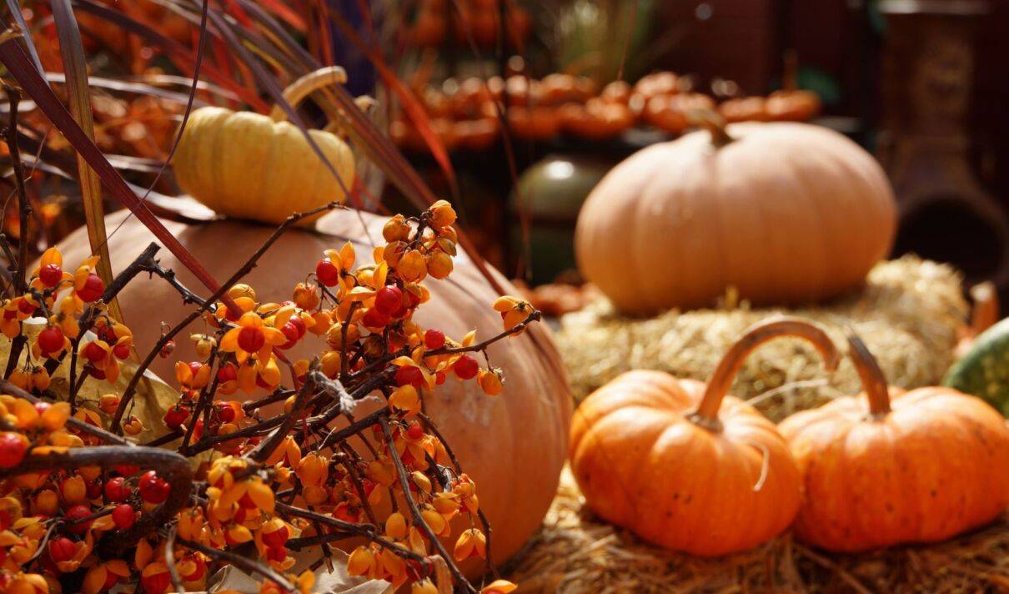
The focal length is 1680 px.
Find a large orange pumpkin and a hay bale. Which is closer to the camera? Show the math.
Large orange pumpkin: at (455, 308), depth: about 94.3 cm
Hay bale: at (781, 368), depth: about 129.1 cm
Depths: 94.3 < 129.1
Closer to the camera: large orange pumpkin
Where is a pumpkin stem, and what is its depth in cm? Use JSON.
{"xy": [748, 348], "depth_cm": 102.4}
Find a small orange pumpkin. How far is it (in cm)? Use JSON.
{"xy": [690, 455], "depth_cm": 99.8}
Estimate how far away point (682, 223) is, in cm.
147.9
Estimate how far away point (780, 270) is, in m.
1.48
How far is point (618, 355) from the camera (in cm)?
136.5
